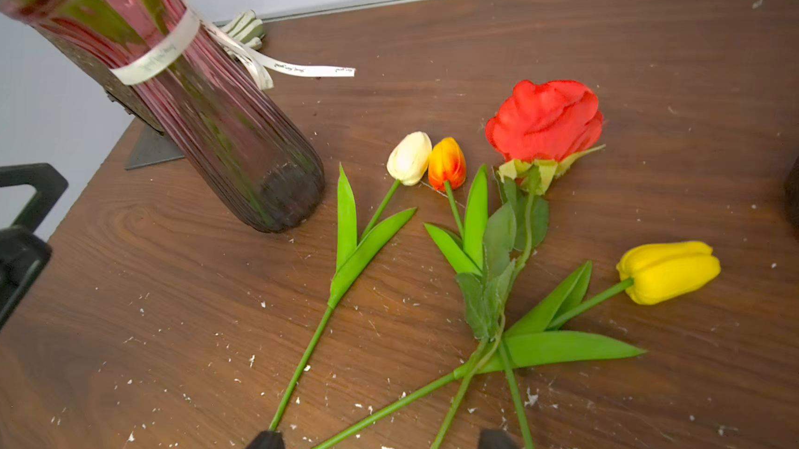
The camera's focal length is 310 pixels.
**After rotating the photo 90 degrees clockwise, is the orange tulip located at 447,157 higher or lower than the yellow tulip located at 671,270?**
Higher

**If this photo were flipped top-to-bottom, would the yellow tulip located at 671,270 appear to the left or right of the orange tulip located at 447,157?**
Right

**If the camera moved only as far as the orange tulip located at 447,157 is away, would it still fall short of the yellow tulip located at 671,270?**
No

